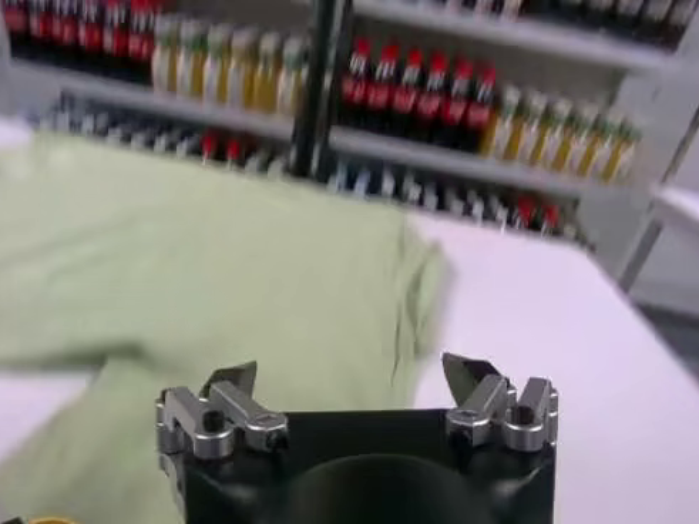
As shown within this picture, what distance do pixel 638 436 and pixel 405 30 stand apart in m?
1.201

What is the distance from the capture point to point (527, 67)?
1282 millimetres

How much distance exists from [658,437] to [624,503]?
0.234 feet

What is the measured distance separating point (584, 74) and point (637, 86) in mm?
147

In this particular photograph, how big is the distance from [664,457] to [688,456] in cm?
1.9

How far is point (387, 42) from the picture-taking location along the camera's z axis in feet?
4.152

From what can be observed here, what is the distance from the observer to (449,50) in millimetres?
1285

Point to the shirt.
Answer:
[123, 257]

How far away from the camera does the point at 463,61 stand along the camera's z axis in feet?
4.156

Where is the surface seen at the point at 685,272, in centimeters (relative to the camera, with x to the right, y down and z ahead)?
(147.2, 4.7, 207.8)

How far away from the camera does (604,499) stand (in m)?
0.273

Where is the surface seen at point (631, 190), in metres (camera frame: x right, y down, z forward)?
(0.816, -0.208, 1.376)

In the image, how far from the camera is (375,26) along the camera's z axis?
125.5 centimetres

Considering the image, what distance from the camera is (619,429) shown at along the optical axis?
1.053 feet

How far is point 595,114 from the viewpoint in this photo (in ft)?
4.154
